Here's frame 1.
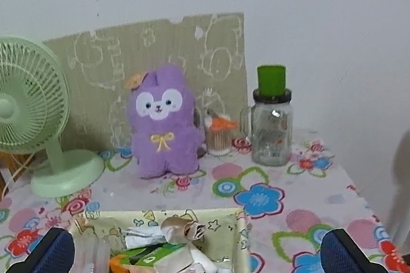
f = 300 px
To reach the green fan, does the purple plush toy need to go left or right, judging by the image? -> Left.
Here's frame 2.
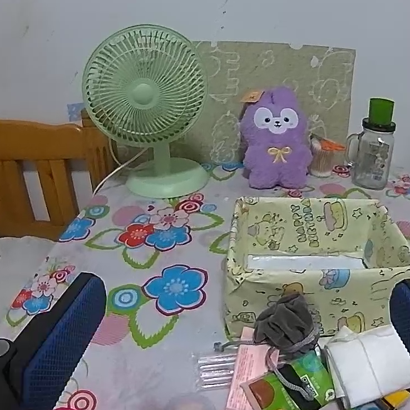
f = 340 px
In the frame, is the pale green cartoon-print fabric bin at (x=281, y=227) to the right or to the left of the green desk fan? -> Right.
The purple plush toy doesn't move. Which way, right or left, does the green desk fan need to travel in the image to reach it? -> Right.
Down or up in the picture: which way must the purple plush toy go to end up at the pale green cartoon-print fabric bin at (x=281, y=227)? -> Down.
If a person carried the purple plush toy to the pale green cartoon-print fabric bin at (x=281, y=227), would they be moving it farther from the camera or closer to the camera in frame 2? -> Closer.
